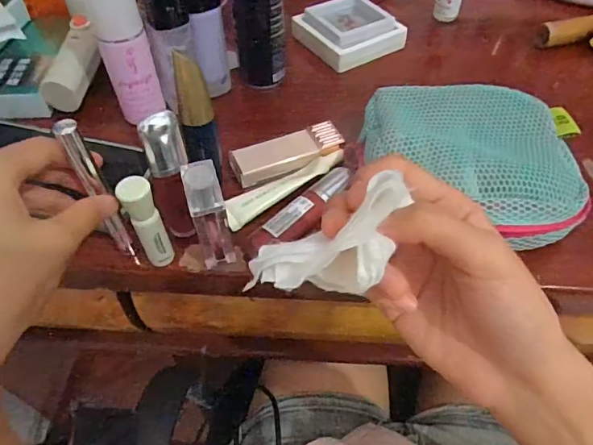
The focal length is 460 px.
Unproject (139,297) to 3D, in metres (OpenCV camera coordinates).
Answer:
(-0.132, 0.063, 0.389)

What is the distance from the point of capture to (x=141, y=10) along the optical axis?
35.0 centimetres

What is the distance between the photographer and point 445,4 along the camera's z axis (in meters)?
0.507

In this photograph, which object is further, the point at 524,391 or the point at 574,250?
the point at 574,250

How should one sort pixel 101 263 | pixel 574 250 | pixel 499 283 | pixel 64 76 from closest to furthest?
pixel 499 283
pixel 101 263
pixel 64 76
pixel 574 250

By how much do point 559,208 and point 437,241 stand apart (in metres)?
0.157

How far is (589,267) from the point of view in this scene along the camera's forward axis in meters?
0.506

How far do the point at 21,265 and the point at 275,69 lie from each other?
301 mm

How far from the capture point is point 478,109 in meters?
0.358

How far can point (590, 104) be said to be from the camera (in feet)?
1.612

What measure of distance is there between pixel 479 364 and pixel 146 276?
0.251m

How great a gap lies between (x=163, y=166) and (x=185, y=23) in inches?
5.83

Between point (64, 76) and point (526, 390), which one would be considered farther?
point (64, 76)

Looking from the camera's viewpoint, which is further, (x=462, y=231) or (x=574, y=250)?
(x=574, y=250)

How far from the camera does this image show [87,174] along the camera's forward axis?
0.855ft

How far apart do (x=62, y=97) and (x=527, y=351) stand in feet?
1.294

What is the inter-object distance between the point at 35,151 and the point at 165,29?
0.571ft

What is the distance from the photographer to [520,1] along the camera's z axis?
0.579 m

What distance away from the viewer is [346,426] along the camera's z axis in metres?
0.458

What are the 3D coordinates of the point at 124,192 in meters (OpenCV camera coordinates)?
(-0.099, -0.017, 0.264)

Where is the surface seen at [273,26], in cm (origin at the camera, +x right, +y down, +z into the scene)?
(-2.0, -17.1, 40.2)

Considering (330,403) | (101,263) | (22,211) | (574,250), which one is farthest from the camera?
(574,250)

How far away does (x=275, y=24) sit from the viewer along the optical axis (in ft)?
1.316
